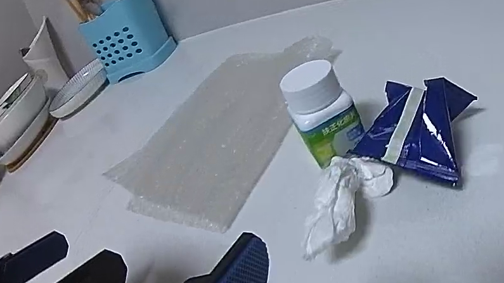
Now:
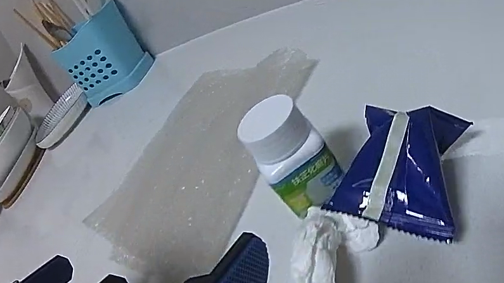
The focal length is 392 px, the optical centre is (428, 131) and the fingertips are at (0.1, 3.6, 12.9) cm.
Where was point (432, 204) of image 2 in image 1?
[442, 155]
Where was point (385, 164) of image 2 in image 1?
[403, 124]
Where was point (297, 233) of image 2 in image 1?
[322, 175]
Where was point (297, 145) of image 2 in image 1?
[329, 101]
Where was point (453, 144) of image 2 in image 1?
[460, 114]
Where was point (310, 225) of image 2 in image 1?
[334, 168]
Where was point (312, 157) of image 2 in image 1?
[342, 112]
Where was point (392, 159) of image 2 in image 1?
[409, 120]
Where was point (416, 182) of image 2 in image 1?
[429, 137]
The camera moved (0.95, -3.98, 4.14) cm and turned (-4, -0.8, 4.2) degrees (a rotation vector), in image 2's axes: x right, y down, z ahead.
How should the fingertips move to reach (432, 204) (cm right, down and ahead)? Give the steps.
Same point in image 1: (442, 155)
Lens distortion: small
With the camera's turn undone = (442, 155) rotated by (4, 0.8, -4.2) degrees = (448, 126)
Shift in y = 126 − 204 = -78 px
Pixels from centre = 126 − 131 = -5 px
Depth = (focal length × move down − pixels from centre × move ahead) ÷ shift = (392 × (-3.98) − (-5) × 4.14) ÷ (-78) = (-1560.16 − (-20.7)) ÷ (-78) = -1539.46 ÷ (-78) = 19.7 cm
Right of the camera = (x − centre x) × depth ÷ focal length = (432 − 428) × 19.7 ÷ 392 = 0.2 cm
Down from the camera = (y − centre y) × depth ÷ focal length = (204 − 131) × 19.7 ÷ 392 = 3.7 cm
From the fingertips = (right, down, depth) − fingertips = (0.2, 3.7, 19.7) − (0.1, 3.6, 12.9) = (0.1, 0.1, 6.8) cm
Between the fingers? no
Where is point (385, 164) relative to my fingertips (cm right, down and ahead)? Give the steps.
Same point in image 1: (403, 124)
Lens distortion: small
With the camera's turn undone = (403, 124) rotated by (4, 0.8, -4.2) degrees = (407, 98)
Shift in y = 98 − 164 = -66 px
Pixels from centre = 98 − 131 = -33 px
Depth = (focal length × move down − pixels from centre × move ahead) ÷ shift = (392 × (-3.98) − (-33) × 4.14) ÷ (-66) = (-1560.16 − (-136.62)) ÷ (-66) = -1423.54 ÷ (-66) = 21.6 cm
Right of the camera = (x − centre x) × depth ÷ focal length = (385 − 428) × 21.6 ÷ 392 = -2.4 cm
Down from the camera = (y − centre y) × depth ÷ focal length = (164 − 131) × 21.6 ÷ 392 = 1.8 cm
From the fingertips = (right, down, depth) − fingertips = (-2.4, 1.8, 21.6) − (0.1, 3.6, 12.9) = (-2.5, -1.8, 8.7) cm
Between the fingers? no
